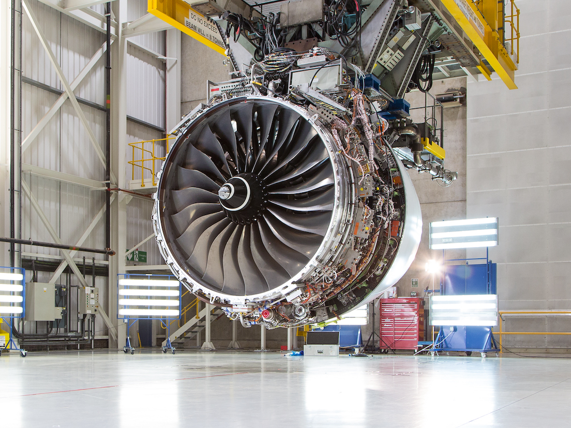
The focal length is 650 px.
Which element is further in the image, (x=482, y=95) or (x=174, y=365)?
(x=482, y=95)

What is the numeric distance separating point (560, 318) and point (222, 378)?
1226cm

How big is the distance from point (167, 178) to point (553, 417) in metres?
4.30

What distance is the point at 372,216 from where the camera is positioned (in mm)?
6367

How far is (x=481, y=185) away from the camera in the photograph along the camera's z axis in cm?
1871

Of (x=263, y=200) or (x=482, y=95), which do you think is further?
(x=482, y=95)

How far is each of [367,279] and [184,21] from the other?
5.36 meters

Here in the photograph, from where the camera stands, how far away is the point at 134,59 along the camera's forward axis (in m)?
23.5

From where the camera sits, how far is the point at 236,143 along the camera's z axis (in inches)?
268

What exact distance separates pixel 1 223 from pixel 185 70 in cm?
982

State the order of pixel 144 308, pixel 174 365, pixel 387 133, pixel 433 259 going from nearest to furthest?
pixel 387 133, pixel 174 365, pixel 433 259, pixel 144 308

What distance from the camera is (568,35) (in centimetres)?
1788

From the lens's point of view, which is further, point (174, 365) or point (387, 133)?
point (174, 365)

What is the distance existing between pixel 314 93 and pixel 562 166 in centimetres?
1355

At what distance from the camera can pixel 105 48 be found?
22162mm

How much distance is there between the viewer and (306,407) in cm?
525

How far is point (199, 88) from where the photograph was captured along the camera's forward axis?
80.9ft

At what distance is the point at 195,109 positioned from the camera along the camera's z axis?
22.3ft

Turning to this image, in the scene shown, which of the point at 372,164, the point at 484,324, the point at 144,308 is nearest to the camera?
the point at 372,164

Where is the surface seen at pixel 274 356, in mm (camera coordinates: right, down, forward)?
(-277, 3581, 16215)

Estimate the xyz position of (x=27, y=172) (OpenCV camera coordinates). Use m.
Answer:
(-7.57, -1.22, 19.17)

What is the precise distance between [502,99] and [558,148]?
2112 millimetres

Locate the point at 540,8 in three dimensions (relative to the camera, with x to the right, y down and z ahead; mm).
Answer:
(7233, -5838, 18198)
